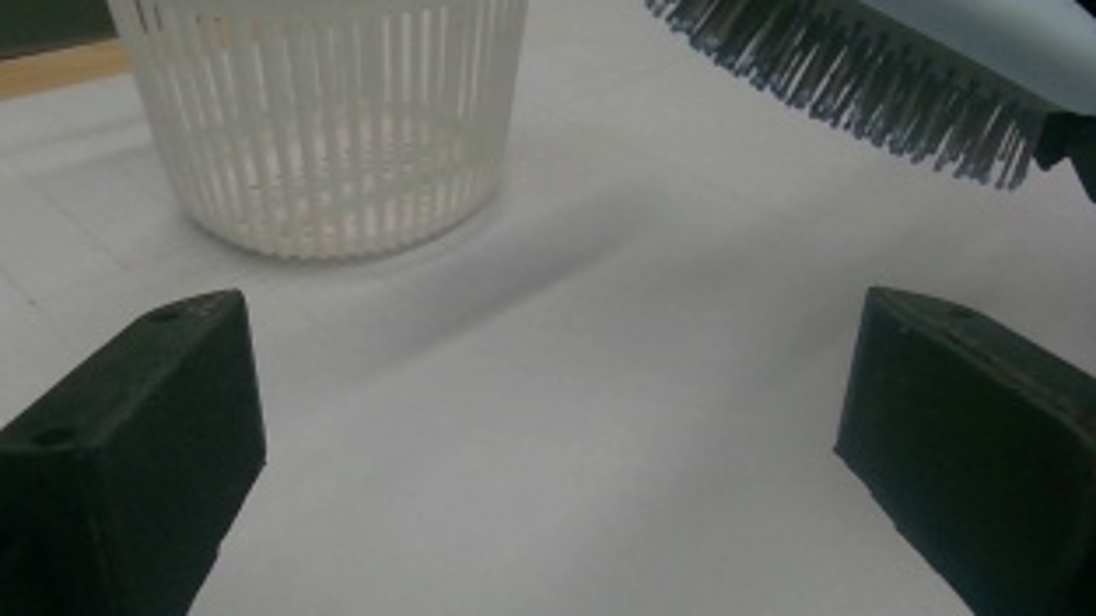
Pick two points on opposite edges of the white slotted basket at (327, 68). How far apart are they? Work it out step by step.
Actual size: about 11.9 cm
Edges: (145, 110), (509, 110)
Apparent size = 509 - 145 = 364 px
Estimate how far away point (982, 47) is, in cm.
15.5
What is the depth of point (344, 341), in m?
0.23
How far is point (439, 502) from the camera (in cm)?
19.2
